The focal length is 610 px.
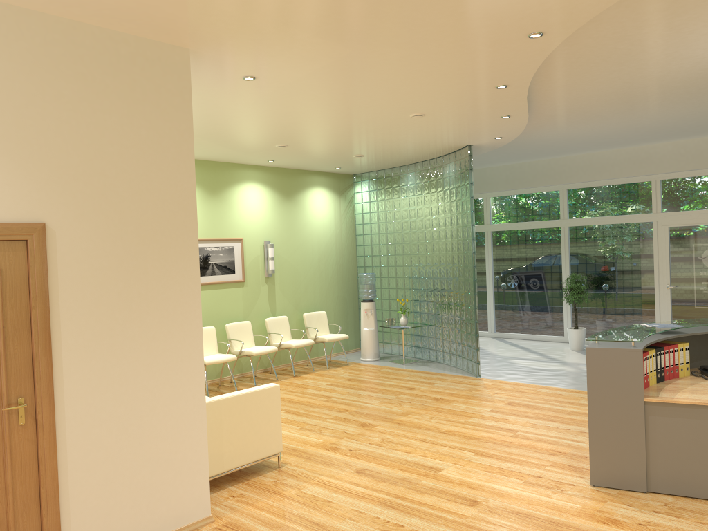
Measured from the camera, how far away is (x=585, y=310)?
11.4 metres

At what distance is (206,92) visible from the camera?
5442 millimetres

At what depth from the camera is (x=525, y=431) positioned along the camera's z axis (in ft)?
20.3

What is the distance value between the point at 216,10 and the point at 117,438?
2706 mm

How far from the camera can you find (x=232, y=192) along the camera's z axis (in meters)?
9.56

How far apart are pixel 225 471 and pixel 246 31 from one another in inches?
133

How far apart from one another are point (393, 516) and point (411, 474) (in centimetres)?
83

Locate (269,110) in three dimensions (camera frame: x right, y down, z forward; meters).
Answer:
(-0.85, -1.57, 6.24)

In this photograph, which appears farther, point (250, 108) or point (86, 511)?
point (250, 108)

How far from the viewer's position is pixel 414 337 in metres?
10.6

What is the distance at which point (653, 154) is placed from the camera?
1038cm

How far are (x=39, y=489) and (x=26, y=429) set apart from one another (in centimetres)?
36

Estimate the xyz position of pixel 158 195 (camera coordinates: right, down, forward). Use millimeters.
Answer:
(-1308, -470, 4107)

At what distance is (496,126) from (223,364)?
4.98 m

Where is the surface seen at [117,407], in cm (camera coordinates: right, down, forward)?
(-149, 90, 388)

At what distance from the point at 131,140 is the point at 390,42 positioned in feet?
6.24

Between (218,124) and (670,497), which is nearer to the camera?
(670,497)

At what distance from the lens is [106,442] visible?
150 inches

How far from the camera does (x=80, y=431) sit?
12.1ft

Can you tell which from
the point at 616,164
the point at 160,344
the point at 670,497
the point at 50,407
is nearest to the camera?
the point at 50,407

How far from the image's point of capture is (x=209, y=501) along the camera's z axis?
14.3 feet

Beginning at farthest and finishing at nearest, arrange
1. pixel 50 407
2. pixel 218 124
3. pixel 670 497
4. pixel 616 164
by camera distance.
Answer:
pixel 616 164 → pixel 218 124 → pixel 670 497 → pixel 50 407
